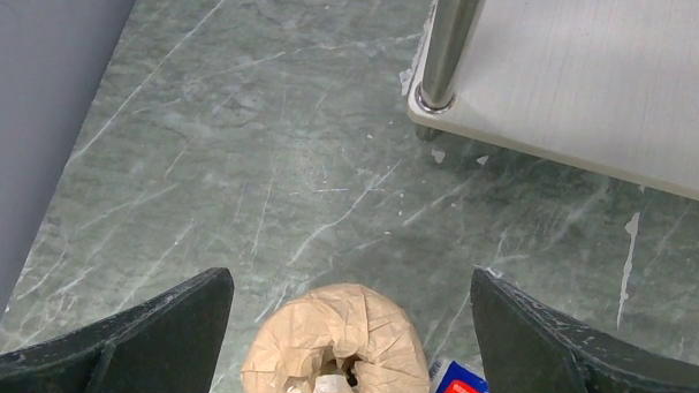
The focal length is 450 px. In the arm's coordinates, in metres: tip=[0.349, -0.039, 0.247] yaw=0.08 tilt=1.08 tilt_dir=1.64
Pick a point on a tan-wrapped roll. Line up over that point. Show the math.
Tan-wrapped roll: at (347, 324)
Spot straight below the gripper: (368, 299)
Error right in the picture ≈ -0.012 m
Error up in the picture ≈ -0.015 m
Picture right, in the arm's axes = (cos(yaw), sin(yaw)) = (cos(0.08), sin(0.08)) = (0.997, 0.080)
Picture up, in the arm's axes = (-sin(yaw), cos(yaw)) = (-0.080, 0.997)
Move = error right · picture right + error up · picture up = -0.012 · (0.997, 0.080) + (-0.015) · (-0.080, 0.997) = (-0.011, -0.016) m
New position = tip + move = (0.349, -0.039) + (-0.011, -0.016) = (0.338, -0.055) m
Length of the move = √((-0.011)² + (-0.016)²) = 0.019 m
Lined up already (within 0.02 m)? 0.019 < 0.02, so yes
